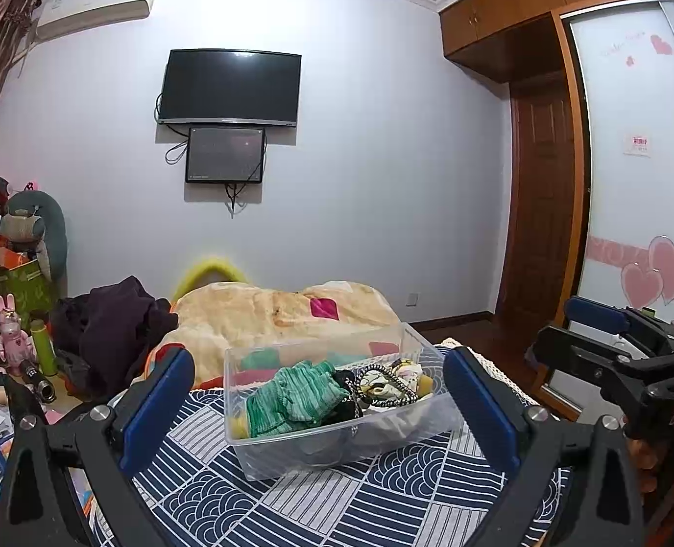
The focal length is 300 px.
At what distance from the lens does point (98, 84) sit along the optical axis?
3.331 ft

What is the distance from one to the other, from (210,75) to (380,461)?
66.20 inches

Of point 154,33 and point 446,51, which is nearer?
point 154,33

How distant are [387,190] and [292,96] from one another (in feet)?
2.63

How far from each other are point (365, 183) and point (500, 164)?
1290mm

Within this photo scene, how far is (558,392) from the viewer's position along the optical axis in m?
1.13

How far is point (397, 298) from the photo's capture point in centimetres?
202.9

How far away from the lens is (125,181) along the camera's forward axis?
1.24 metres

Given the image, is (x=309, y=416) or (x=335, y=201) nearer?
(x=309, y=416)

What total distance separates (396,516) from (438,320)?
2143mm

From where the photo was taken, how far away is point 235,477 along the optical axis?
0.803 ft

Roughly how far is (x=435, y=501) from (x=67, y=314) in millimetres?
963

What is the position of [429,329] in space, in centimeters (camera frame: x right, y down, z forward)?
(70.2, 42.6, 218.8)

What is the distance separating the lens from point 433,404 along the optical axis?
27.6 centimetres

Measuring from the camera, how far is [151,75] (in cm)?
113.1

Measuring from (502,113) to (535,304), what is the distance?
1.58 meters

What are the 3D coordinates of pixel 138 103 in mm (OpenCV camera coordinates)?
(-1044, -902, 1155)

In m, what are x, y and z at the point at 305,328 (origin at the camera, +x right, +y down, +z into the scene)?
(-0.081, 0.144, 0.781)

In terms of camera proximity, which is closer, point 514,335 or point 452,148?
point 452,148

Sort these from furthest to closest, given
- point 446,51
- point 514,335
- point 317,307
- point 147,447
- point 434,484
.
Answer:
point 514,335 → point 446,51 → point 317,307 → point 434,484 → point 147,447

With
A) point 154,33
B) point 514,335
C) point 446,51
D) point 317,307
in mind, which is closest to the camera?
point 317,307

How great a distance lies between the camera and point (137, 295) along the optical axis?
679 millimetres

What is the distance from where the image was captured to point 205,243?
1.50 meters
